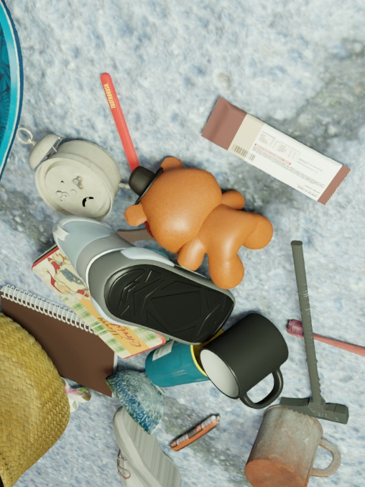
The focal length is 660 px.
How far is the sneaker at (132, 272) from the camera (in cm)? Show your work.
Edges: (52, 232), (225, 323)
Real size parallel to the image plane ≈ 24.7 cm
Apparent size = √((225 - 52)² + (323 - 232)²) = 195 px
Depth = focal length · real size / apparent size = 660 · 24.7 / 195 = 83.6 cm
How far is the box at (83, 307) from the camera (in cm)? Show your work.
Edges: (37, 258), (148, 351)
Real size parallel to the image plane ≈ 20.7 cm
Apparent size = √((148 - 37)² + (351 - 258)²) = 145 px
Depth = focal length · real size / apparent size = 660 · 20.7 / 145 = 94.2 cm
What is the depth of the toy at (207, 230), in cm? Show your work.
Edges: (139, 166), (254, 249)
Real size parallel to the image plane ≈ 16.3 cm
Apparent size = √((254 - 139)² + (249 - 166)²) = 142 px
Depth = focal length · real size / apparent size = 660 · 16.3 / 142 = 75.8 cm
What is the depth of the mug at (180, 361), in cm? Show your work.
Edges: (145, 372), (206, 372)
Real size parallel to the image plane ≈ 8.7 cm
Apparent size = 206 - 145 = 61 px
Depth = focal length · real size / apparent size = 660 · 8.7 / 61 = 94.1 cm
